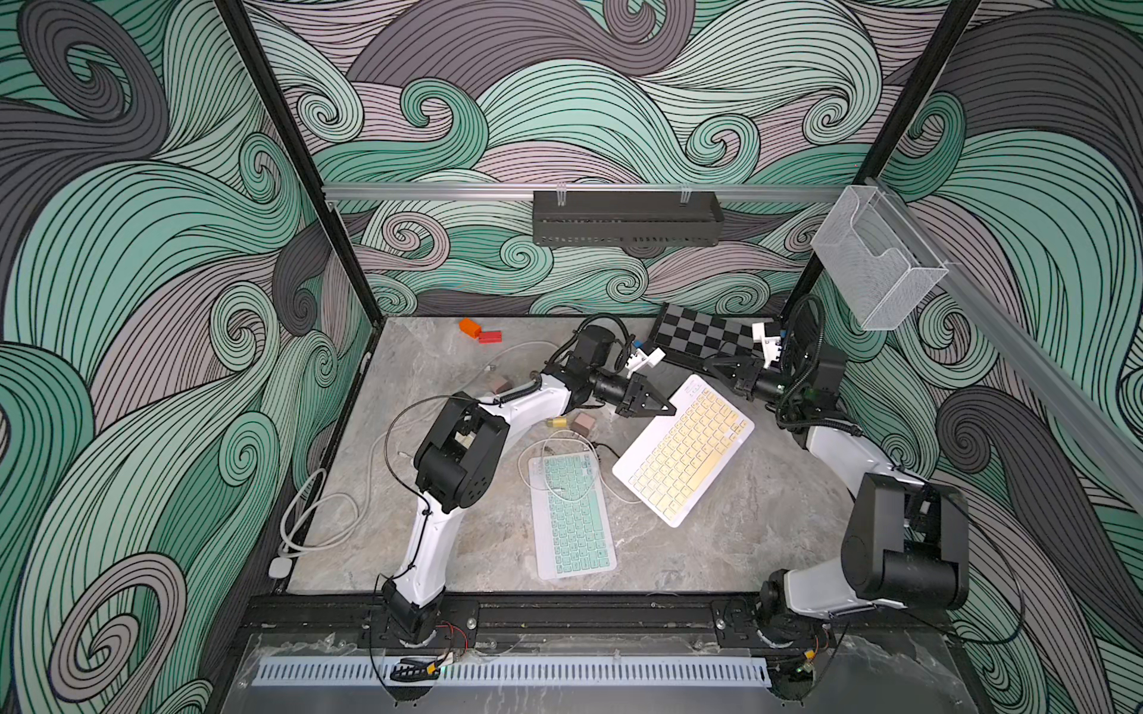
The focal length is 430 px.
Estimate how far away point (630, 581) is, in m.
0.80
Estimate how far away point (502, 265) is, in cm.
115.7
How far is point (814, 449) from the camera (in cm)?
62.9
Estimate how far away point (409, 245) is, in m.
1.10
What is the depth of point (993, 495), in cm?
68.7
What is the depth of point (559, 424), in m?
1.00
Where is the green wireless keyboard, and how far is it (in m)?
(574, 535), 0.850 m
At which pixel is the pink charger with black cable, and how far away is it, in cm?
(583, 424), 99.3 cm
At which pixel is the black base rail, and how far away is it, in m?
(899, 623), 0.762 m
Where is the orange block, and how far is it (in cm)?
(467, 325), 121.0 cm
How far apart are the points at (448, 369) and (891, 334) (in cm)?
100.6
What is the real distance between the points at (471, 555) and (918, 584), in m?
0.68
